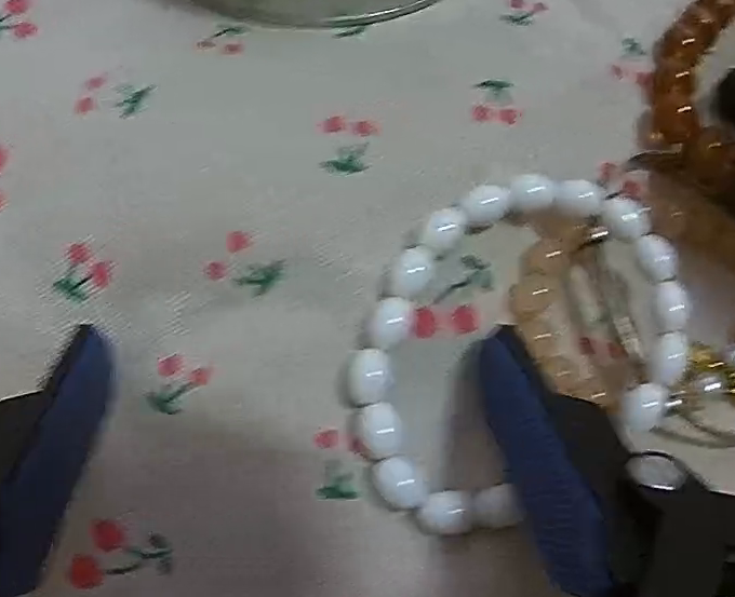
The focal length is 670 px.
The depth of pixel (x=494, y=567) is 10.9 cm.
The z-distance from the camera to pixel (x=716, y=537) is 6.9 cm.
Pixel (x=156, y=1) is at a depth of 13.9 cm.
